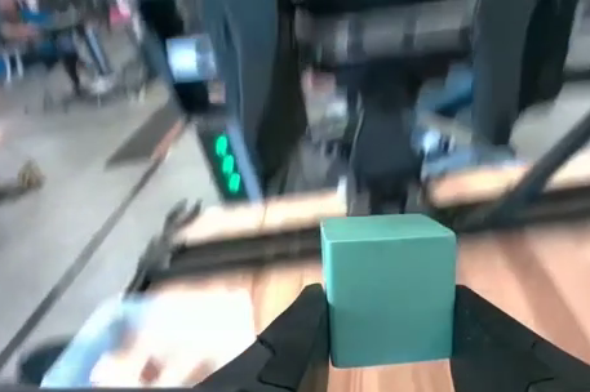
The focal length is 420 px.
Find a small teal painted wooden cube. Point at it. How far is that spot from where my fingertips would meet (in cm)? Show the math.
Where the fingertips would meet: at (389, 309), depth ≈ 11.0 cm
Small teal painted wooden cube: at (387, 290), depth ≈ 9.6 cm
Forward = object depth − fingertip depth = 9.6 − 11.0 = -1.4 cm
Right of the fingertips ≈ -0.2 cm
Down from the fingertips ≈ -0.7 cm
Distance = √(forward² + right² + down²) = √((-1.4)² + (-0.2)² + (-0.7)²) = 1.6 cm
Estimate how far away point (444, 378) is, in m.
0.412
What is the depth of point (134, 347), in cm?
50.5
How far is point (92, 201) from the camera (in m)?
3.140
